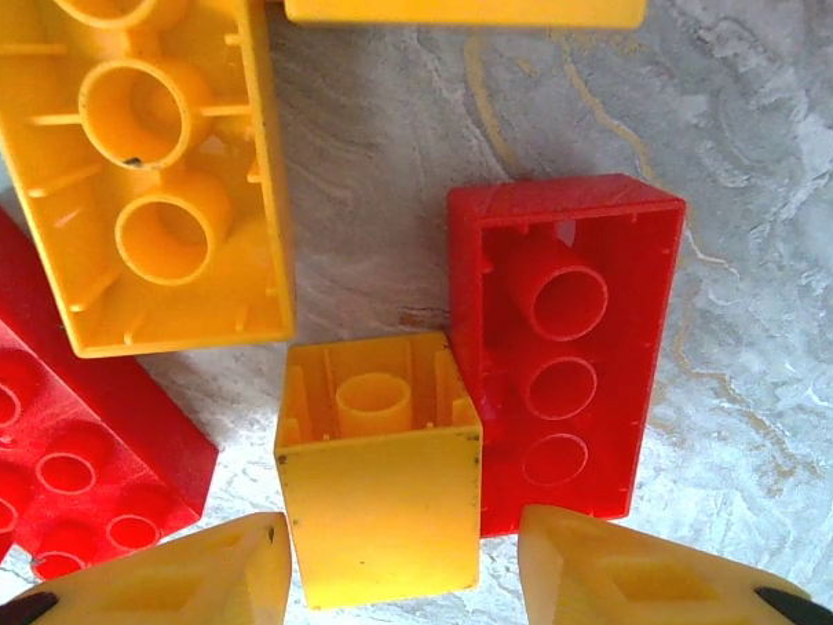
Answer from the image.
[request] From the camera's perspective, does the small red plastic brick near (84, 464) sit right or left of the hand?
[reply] left
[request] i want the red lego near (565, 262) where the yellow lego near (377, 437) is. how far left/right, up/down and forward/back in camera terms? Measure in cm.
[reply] 2.9 left, 2.7 down, 0.2 forward
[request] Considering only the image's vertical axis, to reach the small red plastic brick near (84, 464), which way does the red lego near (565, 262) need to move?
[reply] down
